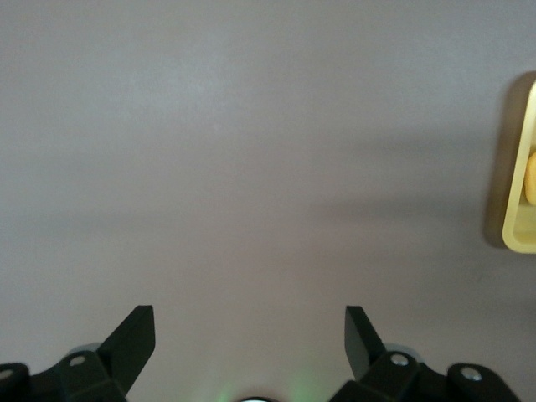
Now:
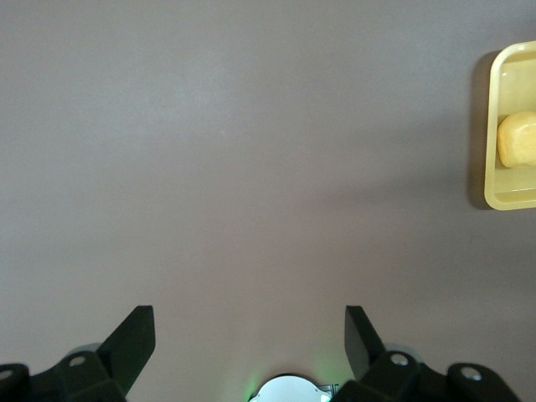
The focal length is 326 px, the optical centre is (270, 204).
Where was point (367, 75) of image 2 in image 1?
[386, 82]
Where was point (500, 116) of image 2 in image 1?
[532, 147]
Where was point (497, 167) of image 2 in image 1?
[521, 203]
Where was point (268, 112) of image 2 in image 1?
[269, 111]
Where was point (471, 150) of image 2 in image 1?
[494, 180]
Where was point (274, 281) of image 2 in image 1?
[255, 297]
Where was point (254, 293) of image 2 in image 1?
[232, 307]
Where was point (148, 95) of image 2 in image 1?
[136, 75]
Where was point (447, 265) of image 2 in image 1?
[449, 303]
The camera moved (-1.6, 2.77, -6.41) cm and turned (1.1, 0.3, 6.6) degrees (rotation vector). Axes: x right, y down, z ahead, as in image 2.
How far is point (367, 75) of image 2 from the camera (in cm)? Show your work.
Match in image 1: (386, 82)
Lens distortion: small
Without the rotation = (386, 82) rotated by (-1.1, -0.3, -6.6) degrees = (369, 77)
Shift in x = 369 - 367 = 2 px, too small to triangulate
Depth ≈ 53.0 cm
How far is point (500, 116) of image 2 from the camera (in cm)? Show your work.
Match in image 1: (532, 147)
Lens distortion: small
Without the rotation = (532, 147) rotated by (-1.1, -0.3, -6.6) degrees = (520, 124)
Shift in x = 520 - 500 = 20 px
Pixels from centre = 520 - 270 = 250 px
Depth = (focal length * move right - pixels from centre * move ahead) / shift = (326 * (-1.6) - 250 * (-6.41)) / 20 = (-521.6 - (-1602.5)) / 20 = 1080.9 / 20 = 54.0 cm
